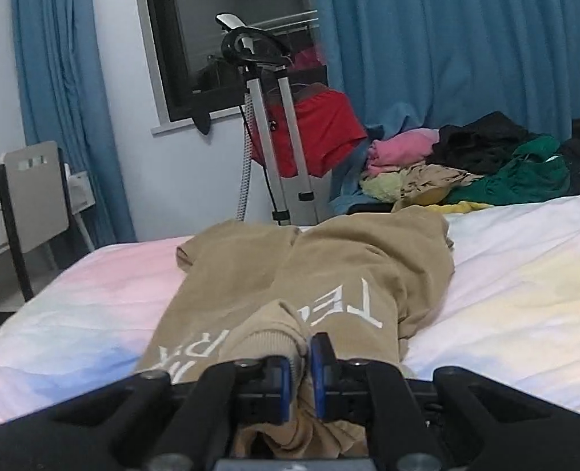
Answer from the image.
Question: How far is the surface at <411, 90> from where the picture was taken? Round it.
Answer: 1.5 m

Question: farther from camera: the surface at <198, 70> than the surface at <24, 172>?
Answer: Yep

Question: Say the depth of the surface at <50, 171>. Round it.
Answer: 1.4 m

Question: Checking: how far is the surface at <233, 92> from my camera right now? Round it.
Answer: 1.8 m

